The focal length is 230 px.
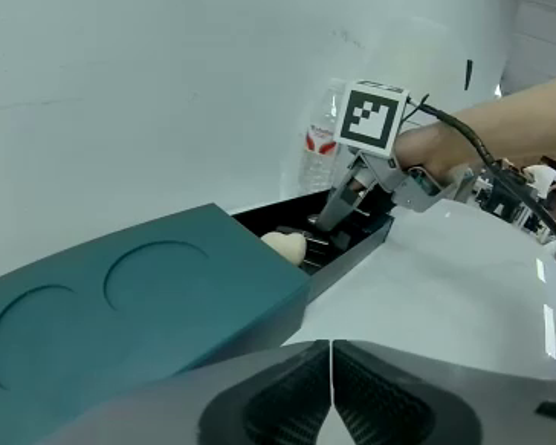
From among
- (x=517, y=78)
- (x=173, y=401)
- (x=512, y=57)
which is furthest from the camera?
(x=517, y=78)

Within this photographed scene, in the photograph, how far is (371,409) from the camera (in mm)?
69

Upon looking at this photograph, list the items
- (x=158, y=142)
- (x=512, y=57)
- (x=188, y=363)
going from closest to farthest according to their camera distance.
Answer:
(x=188, y=363) < (x=158, y=142) < (x=512, y=57)

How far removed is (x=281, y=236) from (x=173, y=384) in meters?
0.210

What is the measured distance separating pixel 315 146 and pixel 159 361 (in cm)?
35.2

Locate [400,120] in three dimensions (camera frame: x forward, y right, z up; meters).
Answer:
(0.198, 0.119, 0.105)

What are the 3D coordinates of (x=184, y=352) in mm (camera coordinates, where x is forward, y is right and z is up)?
(119, -55, -72)

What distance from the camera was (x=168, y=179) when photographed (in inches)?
12.04

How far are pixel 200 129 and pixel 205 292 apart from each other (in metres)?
0.229

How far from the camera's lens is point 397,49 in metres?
0.418

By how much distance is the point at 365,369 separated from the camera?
0.074 metres

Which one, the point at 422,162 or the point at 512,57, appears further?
the point at 512,57

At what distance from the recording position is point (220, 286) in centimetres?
16.4

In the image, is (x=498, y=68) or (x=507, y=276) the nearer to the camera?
(x=507, y=276)

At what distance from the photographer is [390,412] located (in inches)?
2.34

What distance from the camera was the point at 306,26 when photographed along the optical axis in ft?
0.968

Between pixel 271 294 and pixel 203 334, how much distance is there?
2.10 inches

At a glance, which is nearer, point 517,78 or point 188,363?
point 188,363

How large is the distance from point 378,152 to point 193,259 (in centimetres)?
20.2

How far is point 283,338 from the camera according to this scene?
7.61 inches

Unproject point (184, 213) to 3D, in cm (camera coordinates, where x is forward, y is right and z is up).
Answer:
(23.9, -9.8, 1.0)

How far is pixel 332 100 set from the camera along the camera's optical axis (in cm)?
34.2

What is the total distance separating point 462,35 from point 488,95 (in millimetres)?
935
